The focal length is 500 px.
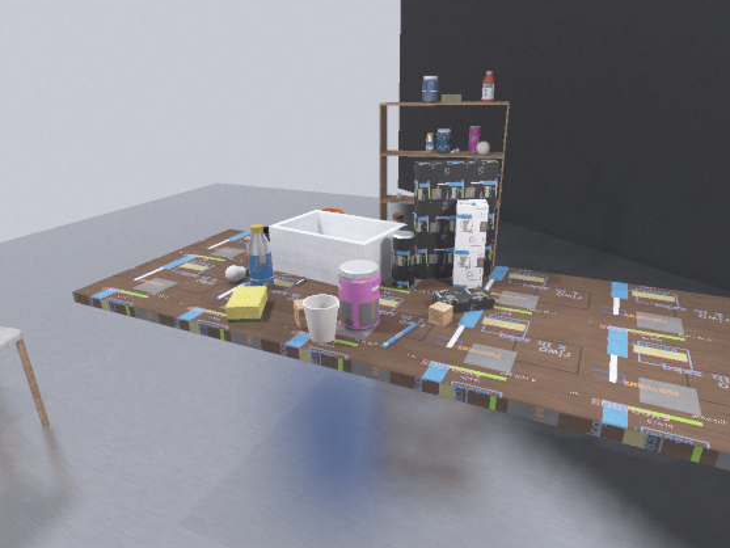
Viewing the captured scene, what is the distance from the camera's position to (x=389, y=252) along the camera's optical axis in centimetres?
125.3

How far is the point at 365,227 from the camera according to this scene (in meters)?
1.363

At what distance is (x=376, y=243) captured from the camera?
1191mm

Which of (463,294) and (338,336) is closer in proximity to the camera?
(338,336)

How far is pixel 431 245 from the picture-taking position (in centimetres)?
123.7

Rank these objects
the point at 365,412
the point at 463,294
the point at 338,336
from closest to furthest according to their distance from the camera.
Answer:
the point at 338,336, the point at 463,294, the point at 365,412

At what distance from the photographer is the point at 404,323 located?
1041 millimetres

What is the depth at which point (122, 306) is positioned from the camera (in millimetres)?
1150

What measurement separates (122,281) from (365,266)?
688mm

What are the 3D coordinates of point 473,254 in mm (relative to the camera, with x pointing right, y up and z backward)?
(255, 44, -1179)

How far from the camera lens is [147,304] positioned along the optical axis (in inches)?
44.95

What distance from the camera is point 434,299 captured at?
111.0 cm

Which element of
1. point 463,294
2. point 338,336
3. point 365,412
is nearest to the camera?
point 338,336

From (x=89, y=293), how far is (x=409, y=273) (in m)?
0.780

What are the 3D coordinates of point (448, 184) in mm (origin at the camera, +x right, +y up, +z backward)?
(198, 211, -1186)

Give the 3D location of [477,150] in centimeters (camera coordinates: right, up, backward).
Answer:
(56.3, 61.7, -252.2)

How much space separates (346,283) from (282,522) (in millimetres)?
1084

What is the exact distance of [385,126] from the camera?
269.4 centimetres

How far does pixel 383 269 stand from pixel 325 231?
0.281 metres

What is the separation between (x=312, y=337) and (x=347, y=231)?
498mm

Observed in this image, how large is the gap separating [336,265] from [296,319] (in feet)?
0.733

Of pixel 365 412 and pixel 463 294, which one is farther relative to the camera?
pixel 365 412
